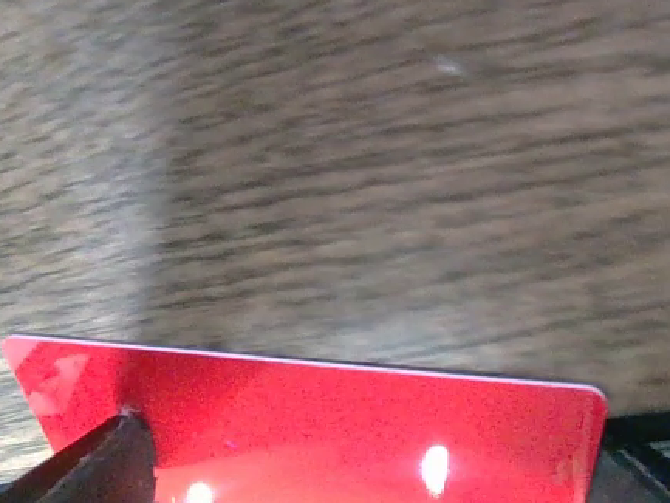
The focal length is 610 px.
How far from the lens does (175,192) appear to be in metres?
0.070

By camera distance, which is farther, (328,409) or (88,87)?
(328,409)

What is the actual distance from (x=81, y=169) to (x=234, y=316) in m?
0.026

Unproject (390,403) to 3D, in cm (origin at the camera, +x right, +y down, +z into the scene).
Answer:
(0.8, 2.0, 8.2)

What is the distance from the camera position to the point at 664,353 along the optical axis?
0.226ft

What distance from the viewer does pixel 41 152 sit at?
7.1 cm

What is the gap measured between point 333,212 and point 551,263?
2.4cm

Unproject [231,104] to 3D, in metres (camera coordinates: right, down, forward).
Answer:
(-0.011, -0.015, 0.062)

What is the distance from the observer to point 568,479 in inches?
3.29

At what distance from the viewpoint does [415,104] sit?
58mm

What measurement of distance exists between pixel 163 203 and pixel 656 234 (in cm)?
5.4

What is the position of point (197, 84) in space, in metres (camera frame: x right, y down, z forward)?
(-0.014, -0.017, 0.062)

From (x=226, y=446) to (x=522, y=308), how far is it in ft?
0.170

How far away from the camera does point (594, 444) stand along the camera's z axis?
7.9cm

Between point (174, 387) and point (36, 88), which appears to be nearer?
point (36, 88)

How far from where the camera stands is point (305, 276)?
73 millimetres

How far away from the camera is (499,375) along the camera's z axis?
7.6cm

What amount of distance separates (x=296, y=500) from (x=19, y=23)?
0.079 metres

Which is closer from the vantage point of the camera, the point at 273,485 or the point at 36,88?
the point at 36,88

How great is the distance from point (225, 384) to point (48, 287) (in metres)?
0.028

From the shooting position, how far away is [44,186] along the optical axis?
0.241 ft
